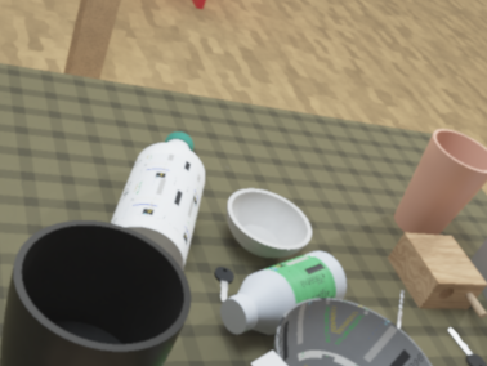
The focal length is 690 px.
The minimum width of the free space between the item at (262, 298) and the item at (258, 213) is 1.1 cm.
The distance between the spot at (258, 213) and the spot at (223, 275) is 10.2 cm.
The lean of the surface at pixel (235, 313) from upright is 0°.
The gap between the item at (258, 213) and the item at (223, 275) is 2.9 cm.
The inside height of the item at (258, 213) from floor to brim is 2.9 cm.
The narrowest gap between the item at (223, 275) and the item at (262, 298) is 1.4 cm.
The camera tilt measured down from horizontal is 32°.
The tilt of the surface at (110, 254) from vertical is 1°.
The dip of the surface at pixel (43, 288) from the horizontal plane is 86°.
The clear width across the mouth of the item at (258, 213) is 7.9 cm.
